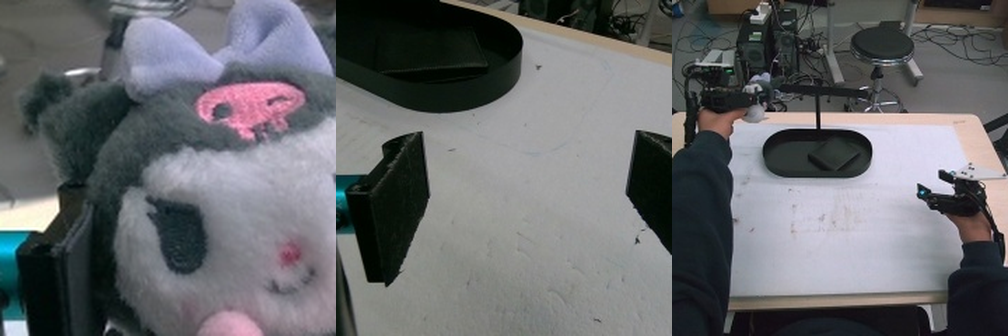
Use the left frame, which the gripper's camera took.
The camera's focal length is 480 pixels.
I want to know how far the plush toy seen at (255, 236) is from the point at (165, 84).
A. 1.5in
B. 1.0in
A.
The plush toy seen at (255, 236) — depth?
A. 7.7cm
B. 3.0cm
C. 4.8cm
A.
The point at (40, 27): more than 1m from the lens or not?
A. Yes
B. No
A.
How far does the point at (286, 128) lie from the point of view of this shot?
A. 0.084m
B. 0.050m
A.
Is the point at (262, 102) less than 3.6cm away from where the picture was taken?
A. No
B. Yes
A.
